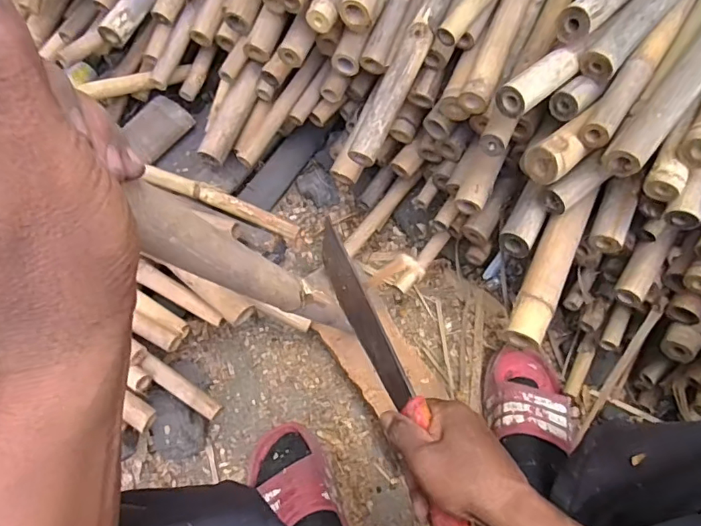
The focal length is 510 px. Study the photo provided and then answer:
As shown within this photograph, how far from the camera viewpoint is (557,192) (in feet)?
1.74

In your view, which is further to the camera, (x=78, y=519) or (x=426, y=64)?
(x=426, y=64)

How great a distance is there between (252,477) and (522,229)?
1.537ft

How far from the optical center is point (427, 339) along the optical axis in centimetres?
75.2

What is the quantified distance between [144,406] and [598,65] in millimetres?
615

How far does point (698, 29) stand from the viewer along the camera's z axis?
494 millimetres

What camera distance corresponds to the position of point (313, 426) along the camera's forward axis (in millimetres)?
712

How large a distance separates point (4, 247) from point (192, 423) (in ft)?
1.88

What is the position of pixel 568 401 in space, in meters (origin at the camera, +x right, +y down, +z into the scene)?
(0.305, 0.194, 0.700)

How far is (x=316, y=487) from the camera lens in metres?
0.62

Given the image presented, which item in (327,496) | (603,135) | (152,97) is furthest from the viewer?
(152,97)

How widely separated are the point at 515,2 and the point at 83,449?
60.9cm

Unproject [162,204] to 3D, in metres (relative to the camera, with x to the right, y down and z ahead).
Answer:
(-0.089, -0.028, 0.248)

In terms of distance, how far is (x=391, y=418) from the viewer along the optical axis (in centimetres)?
44.0

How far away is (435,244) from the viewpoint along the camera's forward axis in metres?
0.71

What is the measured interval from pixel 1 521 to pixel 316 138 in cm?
72.6

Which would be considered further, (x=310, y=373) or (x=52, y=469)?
(x=310, y=373)

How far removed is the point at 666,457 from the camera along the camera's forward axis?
459 millimetres

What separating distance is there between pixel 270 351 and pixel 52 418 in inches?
22.70

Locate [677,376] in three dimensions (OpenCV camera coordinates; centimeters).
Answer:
(42.2, 14.6, 64.3)

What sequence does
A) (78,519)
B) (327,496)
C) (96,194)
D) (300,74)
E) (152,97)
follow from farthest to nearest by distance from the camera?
(152,97) > (300,74) > (327,496) > (78,519) > (96,194)

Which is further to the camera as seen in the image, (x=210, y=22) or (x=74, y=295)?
(x=210, y=22)

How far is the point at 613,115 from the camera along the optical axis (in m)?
0.47
